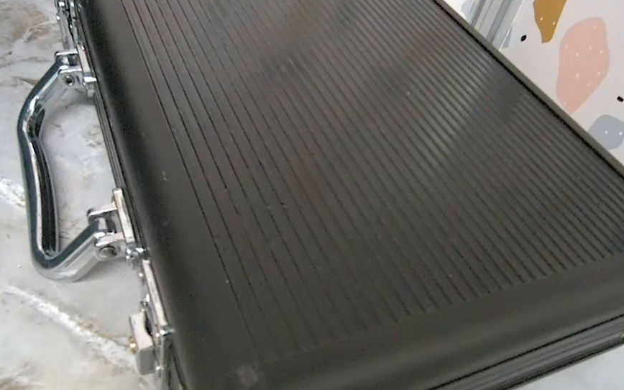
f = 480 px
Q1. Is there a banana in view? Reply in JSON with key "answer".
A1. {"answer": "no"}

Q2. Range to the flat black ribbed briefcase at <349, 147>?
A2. About 18.2 centimeters

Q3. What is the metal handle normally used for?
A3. It is used for carrying the case by hand.

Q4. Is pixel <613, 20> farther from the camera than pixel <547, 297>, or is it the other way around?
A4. Pixel <613, 20>

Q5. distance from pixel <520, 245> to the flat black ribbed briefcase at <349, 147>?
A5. About 6.8 centimeters

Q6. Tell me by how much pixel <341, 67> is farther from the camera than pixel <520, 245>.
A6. About 5.9 centimeters

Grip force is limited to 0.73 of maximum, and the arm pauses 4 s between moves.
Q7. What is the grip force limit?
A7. 0.73 of maximum

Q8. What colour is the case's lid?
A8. Black or dark grey

